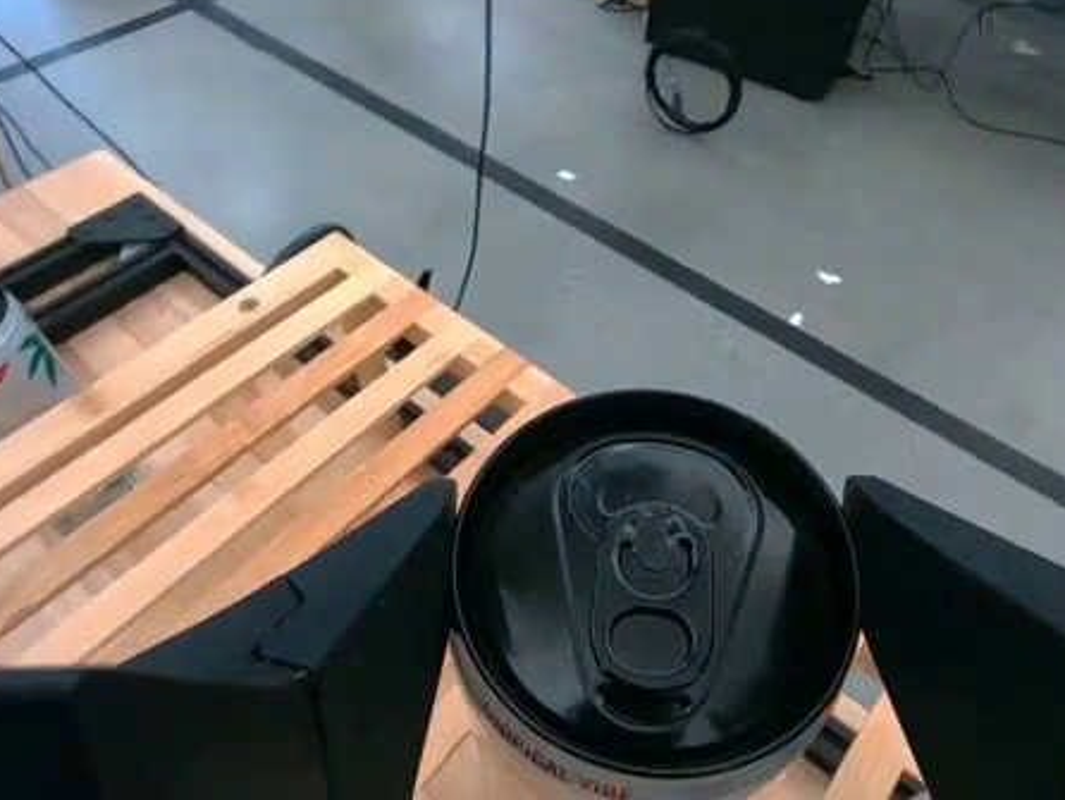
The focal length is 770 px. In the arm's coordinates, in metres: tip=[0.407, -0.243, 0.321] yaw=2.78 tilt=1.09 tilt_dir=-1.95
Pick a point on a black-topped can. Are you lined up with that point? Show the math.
Black-topped can: at (660, 598)
Where the gripper would land if lowered vertically: (661, 507)
Offset right in the image ≈ -0.002 m
Offset up in the image ≈ -0.016 m
Image right, in the arm's axes = (cos(yaw), sin(yaw)) = (cos(2.78), sin(2.78)) = (-0.935, 0.354)
Image up, in the arm's axes = (-sin(yaw), cos(yaw)) = (-0.354, -0.935)
Move = offset right × image right + offset up × image up = -0.002 × (-0.935, 0.354) + (-0.016) × (-0.354, -0.935) = (0.008, 0.014) m
Target = tip + move = (0.407, -0.243) + (0.008, 0.014) = (0.415, -0.229) m
Distance to move = √(0.008² + 0.014²) = 0.016 m
Lined up (within 0.02 m)? 0.016 < 0.02, so yes
